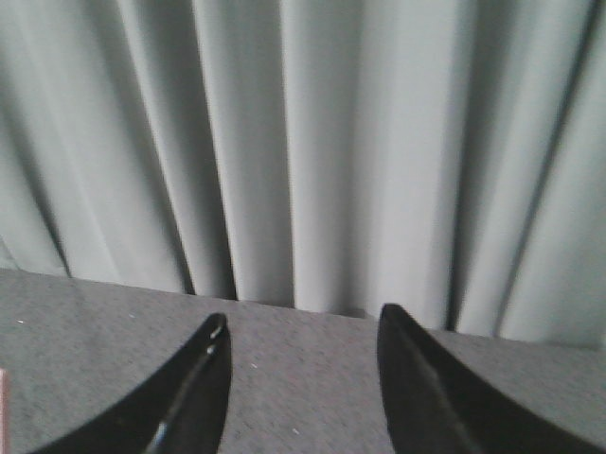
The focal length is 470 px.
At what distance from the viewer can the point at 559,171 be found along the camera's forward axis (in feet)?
1.389

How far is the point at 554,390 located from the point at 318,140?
1.102 feet

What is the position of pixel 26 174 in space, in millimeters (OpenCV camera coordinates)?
(-373, -57, 641)

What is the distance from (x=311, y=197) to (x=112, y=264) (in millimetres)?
325

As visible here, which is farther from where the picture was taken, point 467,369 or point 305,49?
point 305,49

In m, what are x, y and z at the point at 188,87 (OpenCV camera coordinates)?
(-0.124, -0.144, 0.524)

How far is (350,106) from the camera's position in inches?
18.91

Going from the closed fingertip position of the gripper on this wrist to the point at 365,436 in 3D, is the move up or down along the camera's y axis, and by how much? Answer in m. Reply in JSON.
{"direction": "down", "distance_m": 0.169}

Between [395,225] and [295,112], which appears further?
[395,225]

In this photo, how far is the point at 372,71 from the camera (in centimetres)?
45.7

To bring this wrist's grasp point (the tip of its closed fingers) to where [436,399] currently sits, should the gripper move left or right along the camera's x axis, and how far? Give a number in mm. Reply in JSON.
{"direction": "right", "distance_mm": 18}

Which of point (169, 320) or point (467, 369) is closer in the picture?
point (467, 369)

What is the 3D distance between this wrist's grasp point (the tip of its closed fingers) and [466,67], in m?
0.368

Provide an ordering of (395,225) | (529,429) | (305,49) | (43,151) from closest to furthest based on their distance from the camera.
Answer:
1. (529,429)
2. (305,49)
3. (395,225)
4. (43,151)

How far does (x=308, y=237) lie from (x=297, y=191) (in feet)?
0.202

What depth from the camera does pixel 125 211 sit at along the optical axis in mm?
593

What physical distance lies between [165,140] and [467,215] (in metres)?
0.342

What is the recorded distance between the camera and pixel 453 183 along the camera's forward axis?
46.6cm

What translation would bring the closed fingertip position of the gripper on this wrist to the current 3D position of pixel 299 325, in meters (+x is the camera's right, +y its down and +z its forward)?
(-0.003, 0.101, 0.448)

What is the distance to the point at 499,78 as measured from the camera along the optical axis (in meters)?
0.425

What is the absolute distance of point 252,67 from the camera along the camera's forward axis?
0.490 metres

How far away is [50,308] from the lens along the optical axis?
636 mm

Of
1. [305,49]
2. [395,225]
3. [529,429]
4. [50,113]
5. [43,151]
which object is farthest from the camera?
[43,151]

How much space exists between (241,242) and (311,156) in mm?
159

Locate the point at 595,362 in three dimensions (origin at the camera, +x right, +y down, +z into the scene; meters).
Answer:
(0.301, 0.150, 0.480)

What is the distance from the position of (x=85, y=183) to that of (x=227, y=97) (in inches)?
9.12

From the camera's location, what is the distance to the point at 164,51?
49.3 centimetres
